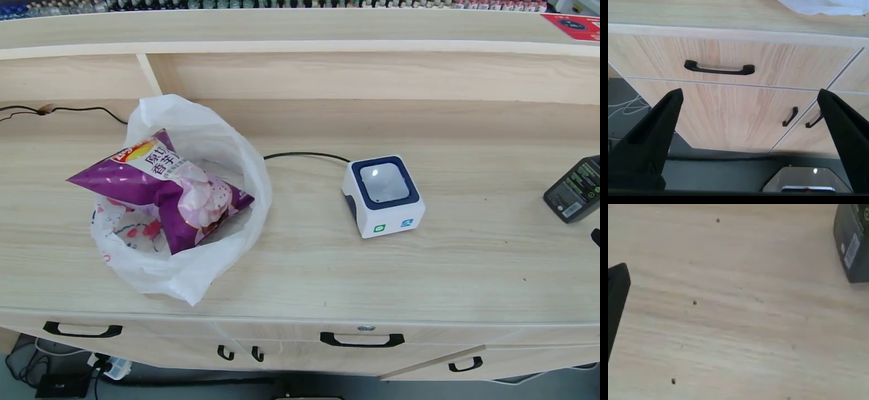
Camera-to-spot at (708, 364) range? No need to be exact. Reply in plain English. The range from the camera to the spot at (708, 364) is 22 centimeters.
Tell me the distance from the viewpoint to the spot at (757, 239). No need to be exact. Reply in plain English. The spot at (757, 239) is at a depth of 28 centimeters.
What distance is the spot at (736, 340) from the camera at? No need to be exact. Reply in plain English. The spot at (736, 340) is at a depth of 23 centimeters.
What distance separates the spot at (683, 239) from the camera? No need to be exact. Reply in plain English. From the look of it, the spot at (683, 239) is 28 centimeters from the camera.
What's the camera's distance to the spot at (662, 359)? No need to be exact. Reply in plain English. The spot at (662, 359) sits 22 centimeters from the camera.
